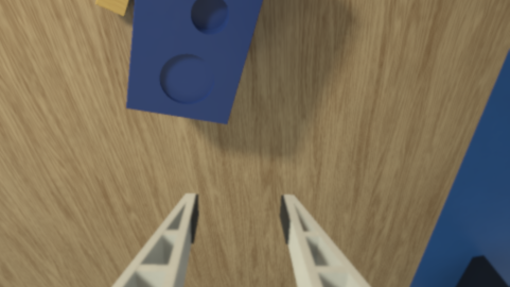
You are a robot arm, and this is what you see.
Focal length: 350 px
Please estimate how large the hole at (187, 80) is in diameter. Approx. 0.037 m
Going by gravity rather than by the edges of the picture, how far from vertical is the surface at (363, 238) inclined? Approx. 90 deg
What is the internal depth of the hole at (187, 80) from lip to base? Approx. 0.004 m
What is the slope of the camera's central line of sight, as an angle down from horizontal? Approx. 53 deg
